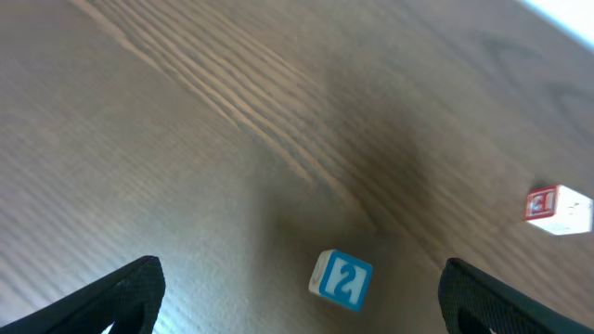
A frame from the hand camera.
Compute the distance along the gripper's forward axis from the finger tips to the red-and-white block at (558, 207). No need to be exact. Spell it out.
=> thirteen centimetres
Tell me the sideways distance I'd have to cover to line up with the red-and-white block at (558, 207). No need to be exact. Spell it out.
=> right: twenty-one centimetres
